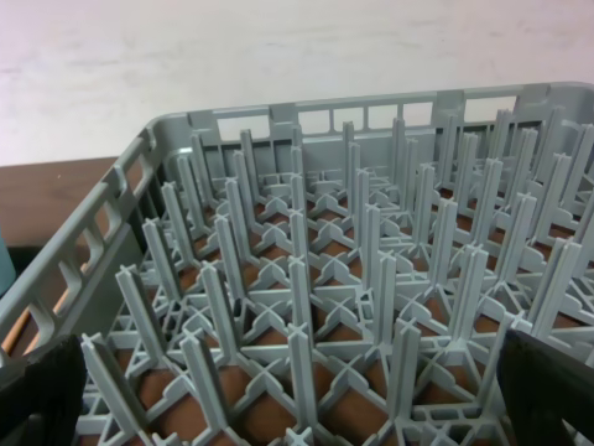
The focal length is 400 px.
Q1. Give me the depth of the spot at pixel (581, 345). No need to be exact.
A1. 26 centimetres

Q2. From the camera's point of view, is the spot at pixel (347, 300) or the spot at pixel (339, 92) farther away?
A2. the spot at pixel (339, 92)

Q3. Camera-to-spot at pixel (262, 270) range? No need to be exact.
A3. 34 centimetres

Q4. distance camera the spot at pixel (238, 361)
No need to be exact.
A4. 28 centimetres

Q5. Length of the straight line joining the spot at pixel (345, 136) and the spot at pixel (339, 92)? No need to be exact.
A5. 16 centimetres

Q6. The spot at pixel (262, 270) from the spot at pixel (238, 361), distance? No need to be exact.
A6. 8 centimetres

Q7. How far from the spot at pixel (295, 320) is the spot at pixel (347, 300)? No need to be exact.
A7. 6 centimetres

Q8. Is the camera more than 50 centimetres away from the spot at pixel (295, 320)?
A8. no

